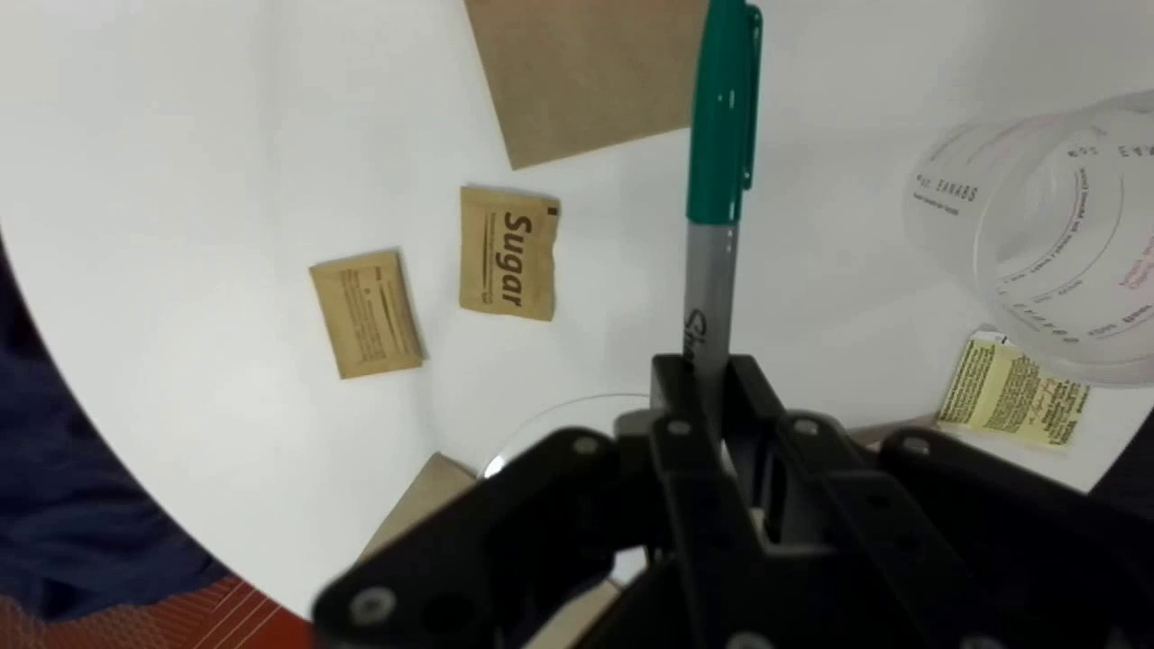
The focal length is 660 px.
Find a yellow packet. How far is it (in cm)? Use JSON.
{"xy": [1010, 388], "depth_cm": 32.4}
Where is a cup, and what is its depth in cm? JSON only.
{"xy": [1073, 243], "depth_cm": 28.5}
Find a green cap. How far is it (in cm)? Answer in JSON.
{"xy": [720, 135], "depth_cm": 14.6}
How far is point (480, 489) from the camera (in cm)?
10.9
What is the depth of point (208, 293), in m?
0.347
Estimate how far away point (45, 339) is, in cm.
36.6
